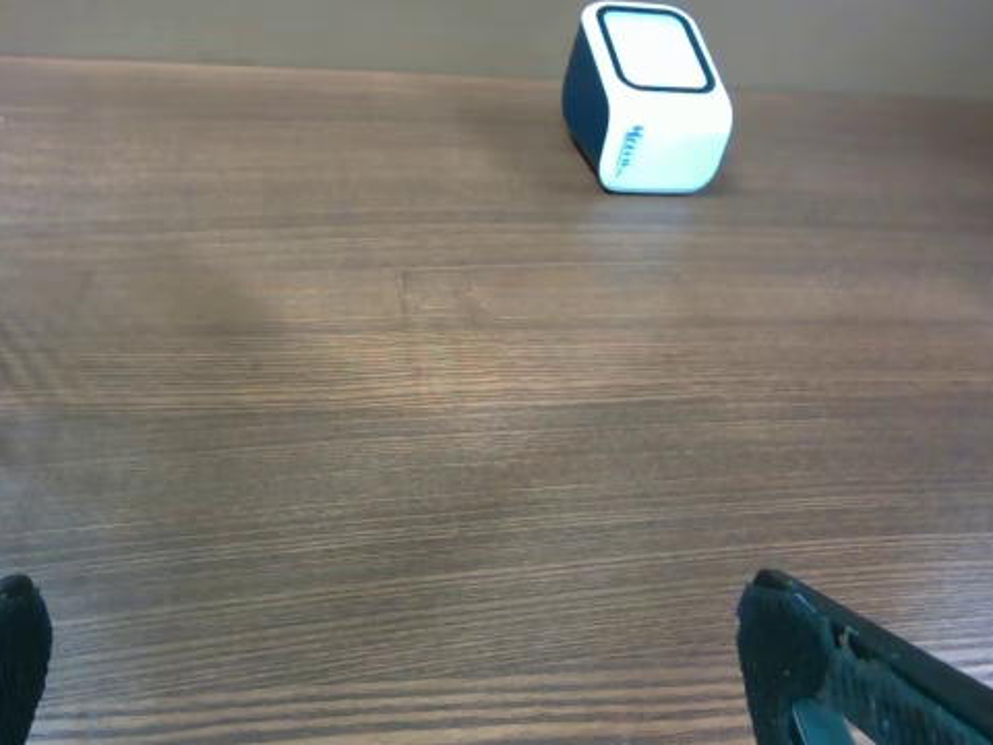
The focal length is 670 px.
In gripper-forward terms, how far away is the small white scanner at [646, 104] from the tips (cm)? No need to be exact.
around 39 centimetres
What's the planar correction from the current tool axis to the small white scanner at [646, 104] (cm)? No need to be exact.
16 centimetres to the right, then 4 centimetres up
